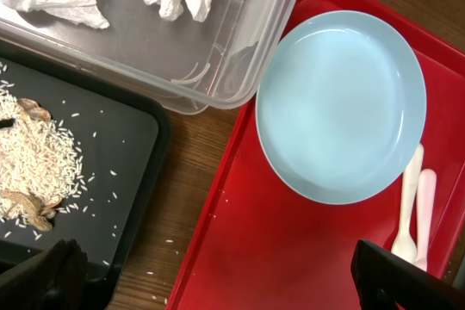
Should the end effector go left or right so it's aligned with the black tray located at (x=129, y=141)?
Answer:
Left
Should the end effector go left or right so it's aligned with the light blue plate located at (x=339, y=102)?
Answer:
Right
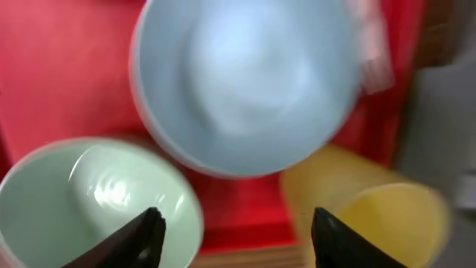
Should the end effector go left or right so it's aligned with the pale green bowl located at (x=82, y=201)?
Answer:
Left
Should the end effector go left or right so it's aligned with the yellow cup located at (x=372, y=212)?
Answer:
Right
